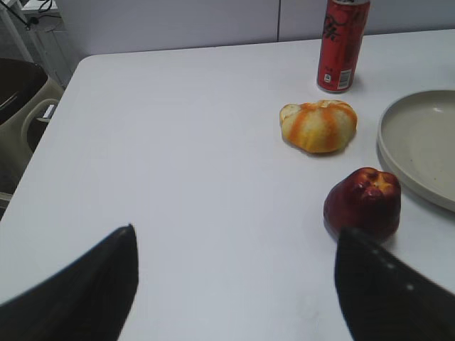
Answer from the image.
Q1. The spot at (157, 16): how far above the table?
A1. about 6 cm

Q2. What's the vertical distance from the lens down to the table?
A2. about 33 cm

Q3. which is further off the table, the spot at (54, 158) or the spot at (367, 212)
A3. the spot at (367, 212)

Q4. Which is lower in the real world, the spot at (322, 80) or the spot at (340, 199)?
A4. the spot at (322, 80)

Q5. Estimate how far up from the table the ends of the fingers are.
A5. about 22 cm

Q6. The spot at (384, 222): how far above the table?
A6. about 4 cm

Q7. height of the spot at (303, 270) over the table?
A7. about 0 cm

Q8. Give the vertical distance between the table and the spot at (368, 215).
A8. about 5 cm

